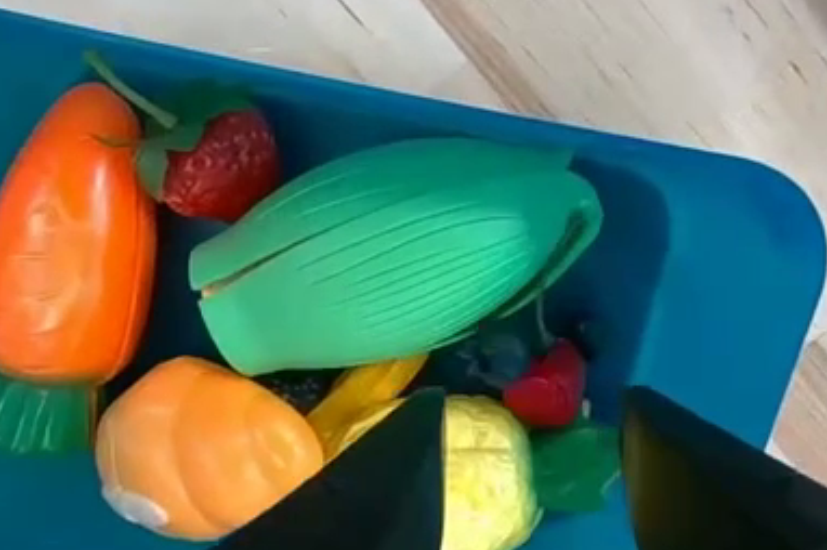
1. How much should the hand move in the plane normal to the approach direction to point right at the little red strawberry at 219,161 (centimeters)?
6.9 cm left, then 2.9 cm up.
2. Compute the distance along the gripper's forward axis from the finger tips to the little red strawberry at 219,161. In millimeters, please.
63 mm.
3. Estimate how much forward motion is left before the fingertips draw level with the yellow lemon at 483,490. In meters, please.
0.039 m.
